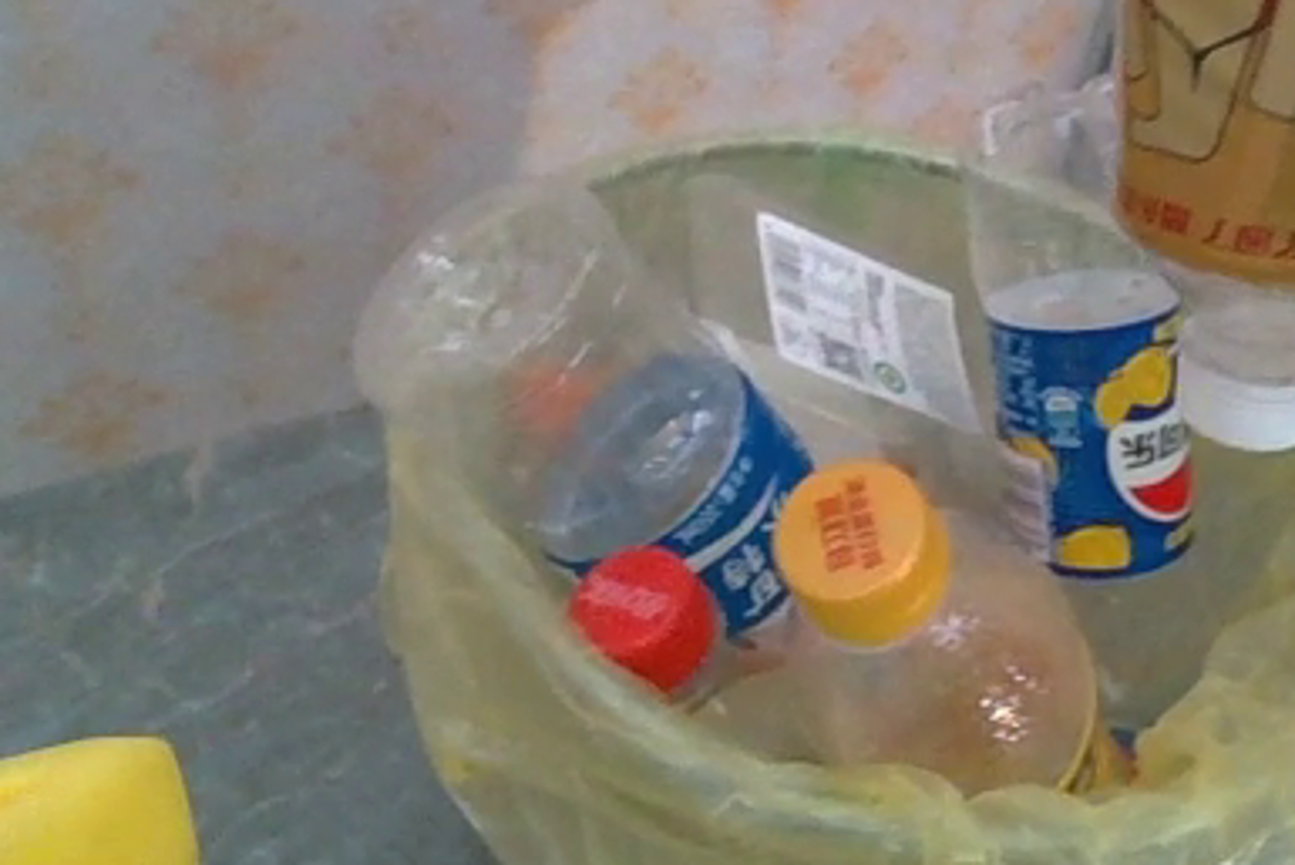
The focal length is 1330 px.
<question>left or right: which way should the plastic bottle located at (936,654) move to be centred horizontally in the shot?
(a) left (b) right</question>
<answer>a</answer>
<question>Across the image, toward the plastic bottle, which way does the red cap located at (644,610) need to go? Left or right?
(a) left (b) right</question>
<answer>b</answer>
<question>Is the red cap located at (644,610) too wide to go between the gripper's fingers at their full opening of 64 mm?
(a) Yes (b) No</question>
<answer>b</answer>
